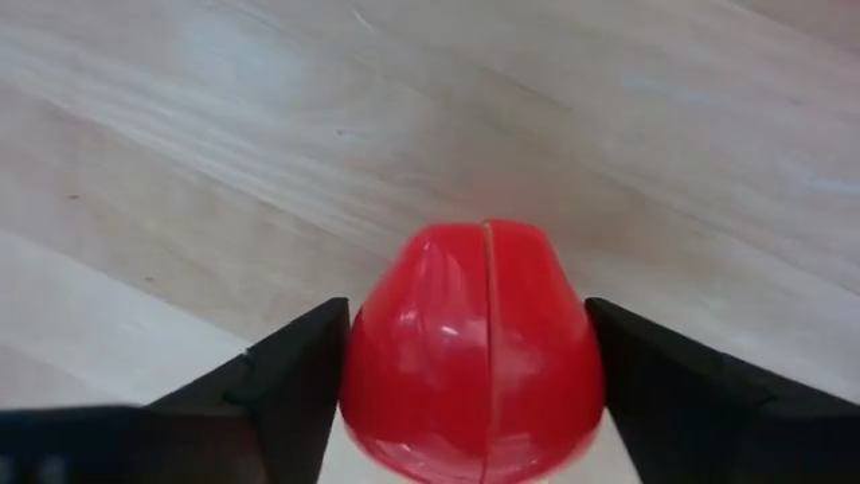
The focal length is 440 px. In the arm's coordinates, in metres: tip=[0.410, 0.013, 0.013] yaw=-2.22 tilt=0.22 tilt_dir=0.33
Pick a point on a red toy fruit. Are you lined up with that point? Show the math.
Red toy fruit: pixel (473, 352)
Going straight down, the gripper lands at: (473, 322)
Offset right in the image ≈ 0.003 m
Offset up in the image ≈ 0.006 m, after correcting for the viewing angle (in raw pixels, the point is below the landing spot)
Image right, in the arm's axes = (cos(yaw), sin(yaw)) = (cos(-2.22), sin(-2.22)) = (-0.605, -0.797)
Image up, in the arm's axes = (-sin(yaw), cos(yaw)) = (0.797, -0.605)
Move = offset right · image right + offset up · image up = 0.003 · (-0.605, -0.797) + 0.006 · (0.797, -0.605) = (0.003, -0.006) m
New position = tip + move = (0.410, 0.013) + (0.003, -0.006) = (0.413, 0.007) m
Length of the move = √(0.003² + (-0.006)²) = 0.007 m
Lined up (within 0.02 m)? 0.007 < 0.02, so yes
